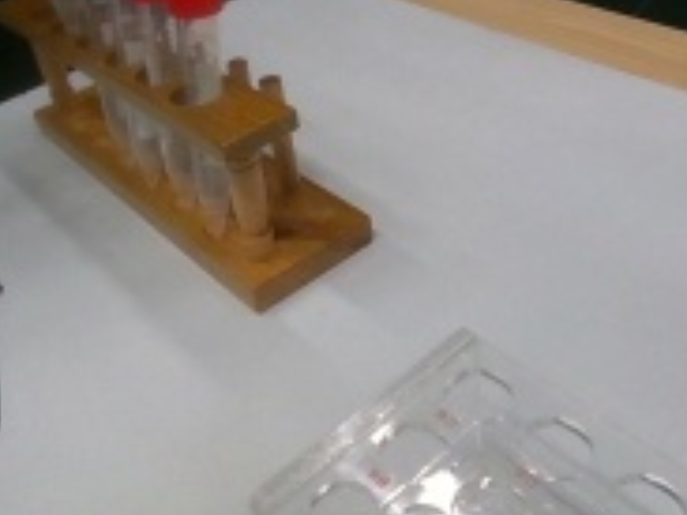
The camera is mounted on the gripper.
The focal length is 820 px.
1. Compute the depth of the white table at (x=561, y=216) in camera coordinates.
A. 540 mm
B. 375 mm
B
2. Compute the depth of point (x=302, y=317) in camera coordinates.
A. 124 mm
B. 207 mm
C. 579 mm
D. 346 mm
D
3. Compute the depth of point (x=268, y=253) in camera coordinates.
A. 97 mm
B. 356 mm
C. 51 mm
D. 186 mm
B
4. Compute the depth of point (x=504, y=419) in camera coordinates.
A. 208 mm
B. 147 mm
A
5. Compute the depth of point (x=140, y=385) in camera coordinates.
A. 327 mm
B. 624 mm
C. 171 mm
A
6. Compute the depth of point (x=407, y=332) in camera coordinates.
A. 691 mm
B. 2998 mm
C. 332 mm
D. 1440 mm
C
